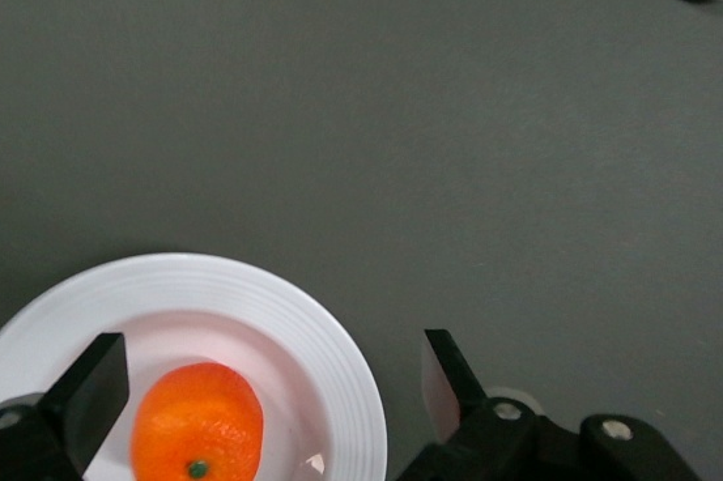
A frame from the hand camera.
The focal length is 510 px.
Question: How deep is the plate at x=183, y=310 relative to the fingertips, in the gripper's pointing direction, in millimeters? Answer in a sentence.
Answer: Only counting the approach direction, the plate at x=183, y=310 is forward of the fingertip plane by 95 millimeters.

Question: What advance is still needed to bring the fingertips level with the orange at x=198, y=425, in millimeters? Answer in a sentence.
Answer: In the gripper's forward direction, the gap from the tips to the orange at x=198, y=425 measures 56 millimeters.

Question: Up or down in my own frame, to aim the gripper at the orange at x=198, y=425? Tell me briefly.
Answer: It's down in the gripper's frame.

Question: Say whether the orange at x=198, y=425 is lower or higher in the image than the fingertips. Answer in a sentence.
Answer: In the image, the orange at x=198, y=425 appears lower than the fingertips.

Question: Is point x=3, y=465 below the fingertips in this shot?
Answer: Yes.

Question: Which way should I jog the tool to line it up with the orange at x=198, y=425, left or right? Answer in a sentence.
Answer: For alignment with the orange at x=198, y=425, the direction of travel is left.

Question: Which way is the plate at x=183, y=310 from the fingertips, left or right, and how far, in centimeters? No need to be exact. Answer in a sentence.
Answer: The left/right gap between the gripper fingers and the plate at x=183, y=310 measures 5 centimeters left.

